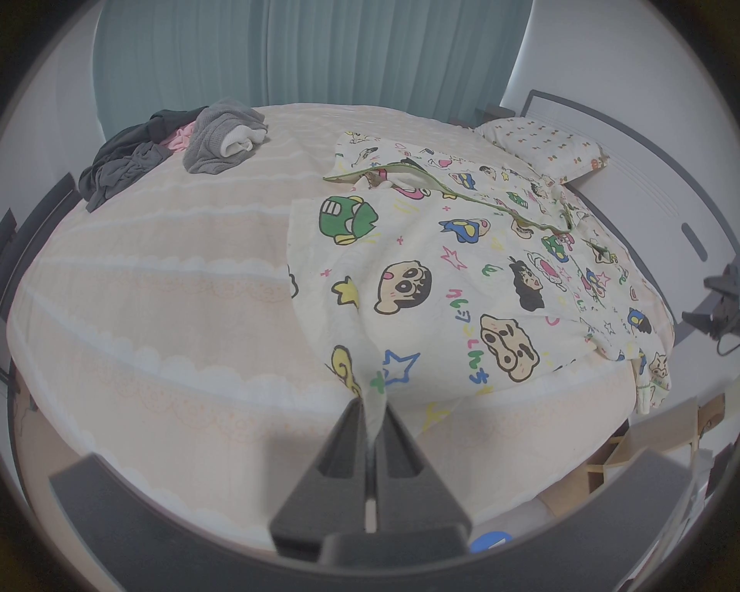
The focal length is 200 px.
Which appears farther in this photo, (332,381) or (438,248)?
(438,248)

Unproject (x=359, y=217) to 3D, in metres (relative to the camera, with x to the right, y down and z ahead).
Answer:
(-0.008, -0.062, 0.149)

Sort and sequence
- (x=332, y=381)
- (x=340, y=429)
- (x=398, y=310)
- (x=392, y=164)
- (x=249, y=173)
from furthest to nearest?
1. (x=249, y=173)
2. (x=392, y=164)
3. (x=398, y=310)
4. (x=332, y=381)
5. (x=340, y=429)

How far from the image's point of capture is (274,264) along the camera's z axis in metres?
0.129

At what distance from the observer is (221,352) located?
9.2cm

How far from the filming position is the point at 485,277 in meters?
0.146

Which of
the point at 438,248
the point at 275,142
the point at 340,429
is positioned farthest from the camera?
the point at 275,142

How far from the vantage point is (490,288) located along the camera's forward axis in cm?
14.0

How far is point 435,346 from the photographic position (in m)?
0.105

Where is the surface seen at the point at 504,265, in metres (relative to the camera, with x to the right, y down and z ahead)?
(0.123, -0.028, 0.159)

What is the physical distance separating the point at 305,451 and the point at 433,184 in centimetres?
24.5

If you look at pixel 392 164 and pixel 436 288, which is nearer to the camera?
pixel 436 288

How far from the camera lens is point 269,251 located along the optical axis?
13.7 centimetres

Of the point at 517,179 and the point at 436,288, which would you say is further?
the point at 517,179

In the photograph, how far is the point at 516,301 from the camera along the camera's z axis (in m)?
0.136

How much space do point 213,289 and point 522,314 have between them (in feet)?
0.725

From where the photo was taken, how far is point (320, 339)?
3.89 inches

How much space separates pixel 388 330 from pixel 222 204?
0.211m

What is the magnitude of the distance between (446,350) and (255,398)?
0.102 metres

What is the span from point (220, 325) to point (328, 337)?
6.7 cm

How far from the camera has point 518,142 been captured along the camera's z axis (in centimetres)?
64.6

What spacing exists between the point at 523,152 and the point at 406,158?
89.5cm

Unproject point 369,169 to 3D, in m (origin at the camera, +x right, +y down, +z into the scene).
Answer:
(0.001, -0.137, 0.194)
